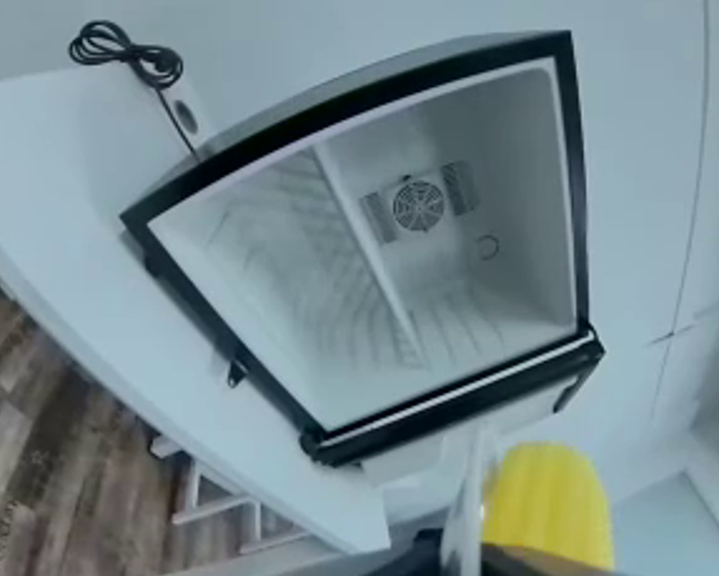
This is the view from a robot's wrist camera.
### What depth does the camera see the small black-framed fridge @ (392, 246) at?
Approximately 64.2 centimetres.

### Give me the range from the camera to the spot at (554, 326).
Looks like 51.7 centimetres.

### Of the two, the spot at (314, 374) and the spot at (602, 416), which one is farther back?
The spot at (602, 416) is deeper.

### From this vantage point, how far off is the spot at (284, 138)?
34.8 centimetres.

### Straight-line distance, the spot at (284, 138) to the small black-framed fridge @ (392, 246)?
It comes to 32.6 centimetres.

### The spot at (384, 229) is how far from the camera?
62.5 centimetres or so.

